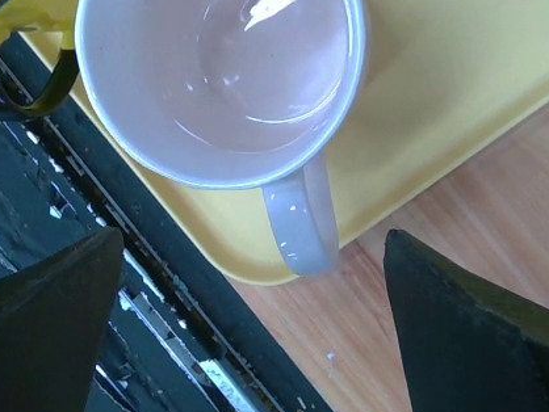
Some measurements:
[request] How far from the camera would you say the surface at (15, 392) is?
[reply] 9.0 centimeters.
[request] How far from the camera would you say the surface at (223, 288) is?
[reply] 28.1 centimeters.
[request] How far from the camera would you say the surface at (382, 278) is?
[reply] 24.9 centimeters.
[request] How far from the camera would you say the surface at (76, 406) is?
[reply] 11.9 centimeters.
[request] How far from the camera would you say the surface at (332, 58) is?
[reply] 21.3 centimeters.
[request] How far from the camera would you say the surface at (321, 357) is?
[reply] 26.9 centimeters.
